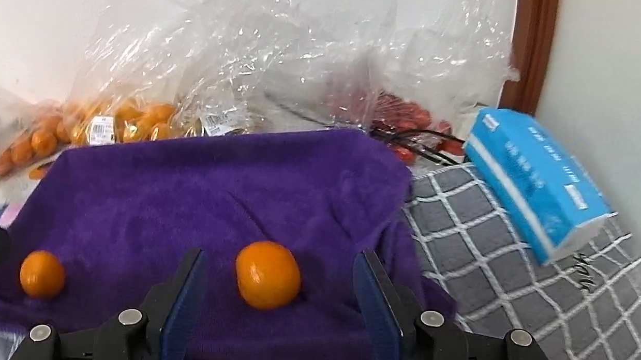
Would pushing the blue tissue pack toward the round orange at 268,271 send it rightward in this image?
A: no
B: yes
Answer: A: no
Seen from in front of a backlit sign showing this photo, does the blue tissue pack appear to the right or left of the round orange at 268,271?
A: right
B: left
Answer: A: right
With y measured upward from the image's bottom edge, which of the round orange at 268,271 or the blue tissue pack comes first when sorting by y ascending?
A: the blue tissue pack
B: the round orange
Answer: B: the round orange
